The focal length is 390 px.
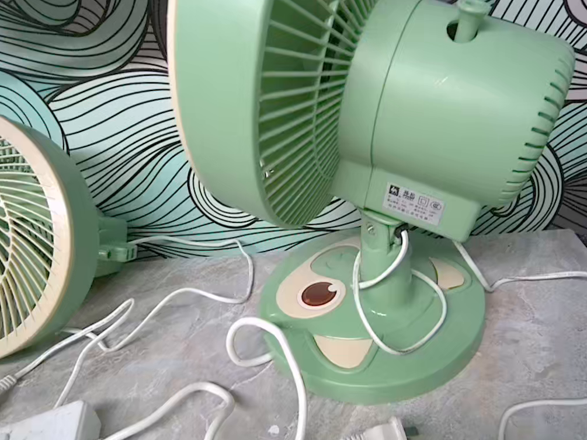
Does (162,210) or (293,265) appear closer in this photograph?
(293,265)

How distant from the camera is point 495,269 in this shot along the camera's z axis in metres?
0.426

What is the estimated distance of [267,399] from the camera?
341 mm

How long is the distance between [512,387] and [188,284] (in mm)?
397

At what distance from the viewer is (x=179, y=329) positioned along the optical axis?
0.451 metres

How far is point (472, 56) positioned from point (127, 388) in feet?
1.274

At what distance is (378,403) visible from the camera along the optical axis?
31.0 centimetres

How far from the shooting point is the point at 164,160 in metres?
0.531

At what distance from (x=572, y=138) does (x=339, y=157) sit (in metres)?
0.316

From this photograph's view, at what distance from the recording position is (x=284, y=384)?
1.154 ft

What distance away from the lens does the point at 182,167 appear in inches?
20.88

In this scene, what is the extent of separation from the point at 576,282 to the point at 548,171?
0.126m

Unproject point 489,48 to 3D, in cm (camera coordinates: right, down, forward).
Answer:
(10.5, -8.4, 21.0)

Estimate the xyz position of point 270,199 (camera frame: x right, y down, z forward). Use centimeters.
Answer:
(-1.3, -1.1, 23.7)

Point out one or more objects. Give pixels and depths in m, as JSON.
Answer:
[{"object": "label", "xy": [414, 195], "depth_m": 0.268}, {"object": "green fan", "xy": [419, 93], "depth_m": 0.220}]

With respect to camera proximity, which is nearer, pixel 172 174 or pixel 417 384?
pixel 417 384

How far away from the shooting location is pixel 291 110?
0.684 feet

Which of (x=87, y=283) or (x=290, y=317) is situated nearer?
(x=290, y=317)
